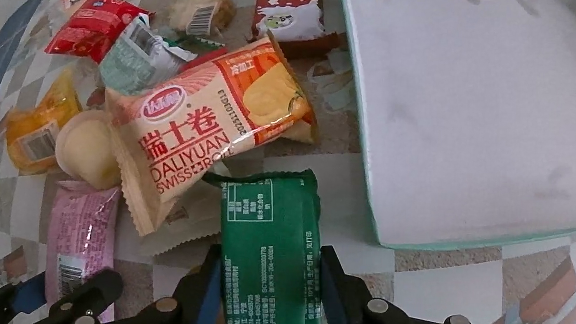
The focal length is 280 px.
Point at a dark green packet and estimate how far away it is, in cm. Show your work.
Position in the image: (269, 218)
Edges: (223, 259), (319, 250)
Apparent span = √((319 - 223)² + (259 - 250)²) = 96 px
True span ≈ 3.8 cm
Distance from the camera = focal length × true span / apparent span = 280 × 3.8 / 96 = 11.1 cm
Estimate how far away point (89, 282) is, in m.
0.121
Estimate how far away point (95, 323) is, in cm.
6.3
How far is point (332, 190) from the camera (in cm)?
13.9
